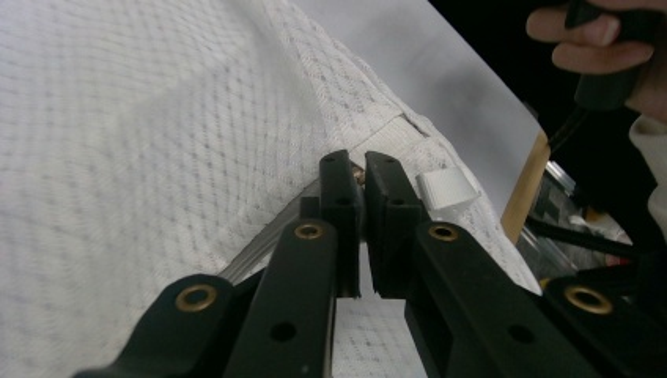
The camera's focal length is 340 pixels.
whether the point at <516, 170> is farther from the viewer than the point at <214, 134>
Options: Yes | No
Yes
In the actual world, the point at <637, 226> is how far from the point at <76, 222>?
Options: 165.4 centimeters | 76.6 centimeters
165.4 centimeters
Give me the direct distance from the point at <57, 266> to the point at <516, 170>.
Options: 92.5 centimeters | 14.8 centimeters | 27.3 centimeters | 50.2 centimeters
27.3 centimeters
what is distance of the point at <57, 266> to the camera
Options: 5.6 centimeters | 49.7 centimeters | 24.0 centimeters | 11.6 centimeters
11.6 centimeters
How far is the point at <214, 134> away from the point at <376, 101>?
Options: 2.2 centimeters | 14.6 centimeters | 7.8 centimeters | 4.1 centimeters
7.8 centimeters
Depth of the point at <327, 170> from the viewer?
Options: 5.9 centimeters | 10.5 centimeters
10.5 centimeters
Tell me the distance from the camera to the point at <637, 226>.
Options: 124.3 centimeters | 68.6 centimeters | 37.9 centimeters
124.3 centimeters
